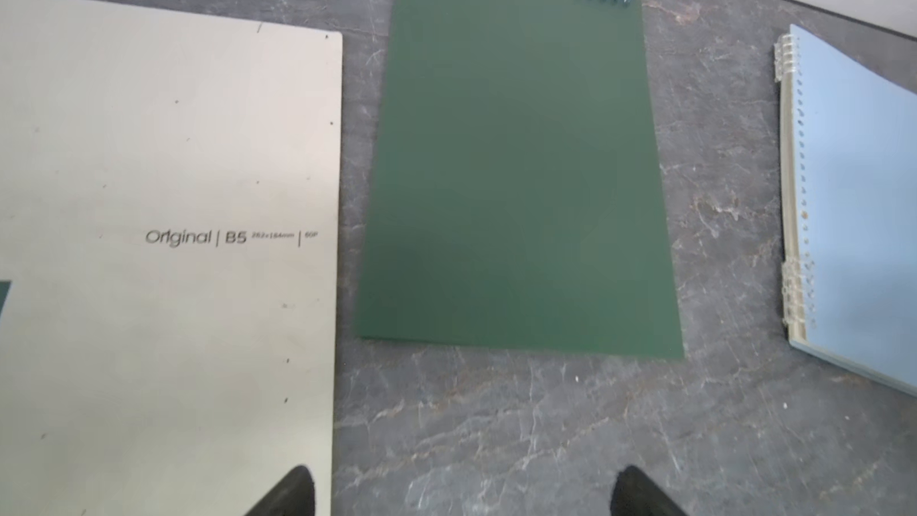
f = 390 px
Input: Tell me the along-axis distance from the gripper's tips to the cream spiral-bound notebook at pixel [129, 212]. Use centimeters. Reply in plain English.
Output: The approach-axis offset between the TCP and the cream spiral-bound notebook at pixel [129, 212] is 10.7 centimeters.
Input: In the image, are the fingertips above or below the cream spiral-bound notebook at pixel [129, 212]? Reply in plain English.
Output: In the image, the fingertips are below the cream spiral-bound notebook at pixel [129, 212].
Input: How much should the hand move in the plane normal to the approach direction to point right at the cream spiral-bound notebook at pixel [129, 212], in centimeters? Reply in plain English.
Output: The alignment correction needed for the cream spiral-bound notebook at pixel [129, 212] in the gripper frame is 15.7 centimeters left and 2.6 centimeters up.
